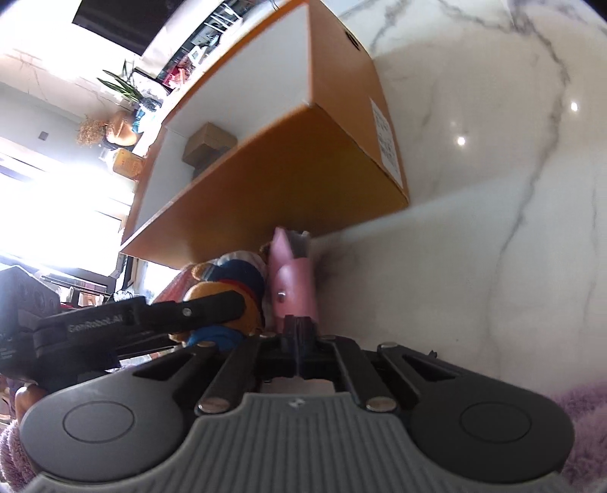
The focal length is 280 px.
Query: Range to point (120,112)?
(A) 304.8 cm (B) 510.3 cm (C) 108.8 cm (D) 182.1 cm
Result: (D) 182.1 cm
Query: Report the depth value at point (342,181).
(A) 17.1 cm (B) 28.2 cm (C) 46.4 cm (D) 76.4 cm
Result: (A) 17.1 cm
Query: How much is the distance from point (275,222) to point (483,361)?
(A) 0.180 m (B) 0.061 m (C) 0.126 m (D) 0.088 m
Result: (A) 0.180 m
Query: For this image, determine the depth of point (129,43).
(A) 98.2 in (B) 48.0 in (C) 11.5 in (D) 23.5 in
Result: (B) 48.0 in
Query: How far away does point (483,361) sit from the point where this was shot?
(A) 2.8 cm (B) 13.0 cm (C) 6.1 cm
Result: (B) 13.0 cm
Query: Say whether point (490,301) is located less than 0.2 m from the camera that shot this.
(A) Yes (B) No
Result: (A) Yes
